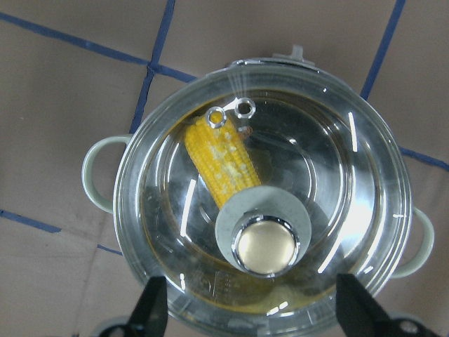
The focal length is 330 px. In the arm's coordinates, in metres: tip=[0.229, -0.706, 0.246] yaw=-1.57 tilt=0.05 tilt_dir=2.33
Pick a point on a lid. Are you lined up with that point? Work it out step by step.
Lid: pixel (262, 186)
Where the gripper would land: (247, 247)
Offset right in the image ≈ 0.012 m
Offset up in the image ≈ 0.035 m
Image right, in the arm's axes = (cos(yaw), sin(yaw)) = (cos(-1.57), sin(-1.57)) = (0.001, -1.000)
Image up, in the arm's axes = (-sin(yaw), cos(yaw)) = (1.000, 0.001)
Move = offset right * image right + offset up * image up = 0.012 * (0.001, -1.000) + 0.035 * (1.000, 0.001) = (0.035, -0.012) m
Target = tip + move = (0.229, -0.706) + (0.035, -0.012) = (0.264, -0.718) m
Distance to move = sqrt(0.035^2 + (-0.012)^2) = 0.037 m
Lined up (within 0.02 m)? 0.037 >= 0.02, so no
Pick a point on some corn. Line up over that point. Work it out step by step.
Corn: pixel (217, 151)
Where the gripper would land: (247, 247)
Offset right in the image ≈ -0.023 m
Offset up in the image ≈ 0.053 m
Image right, in the arm's axes = (cos(yaw), sin(yaw)) = (cos(-1.57), sin(-1.57)) = (0.001, -1.000)
Image up, in the arm's axes = (-sin(yaw), cos(yaw)) = (1.000, 0.001)
Move = offset right * image right + offset up * image up = -0.023 * (0.001, -1.000) + 0.053 * (1.000, 0.001) = (0.053, 0.023) m
Target = tip + move = (0.229, -0.706) + (0.053, 0.023) = (0.282, -0.683) m
Distance to move = sqrt(0.053^2 + 0.023^2) = 0.058 m
Lined up before moving (within 0.02 m)? 0.058 >= 0.02, so no
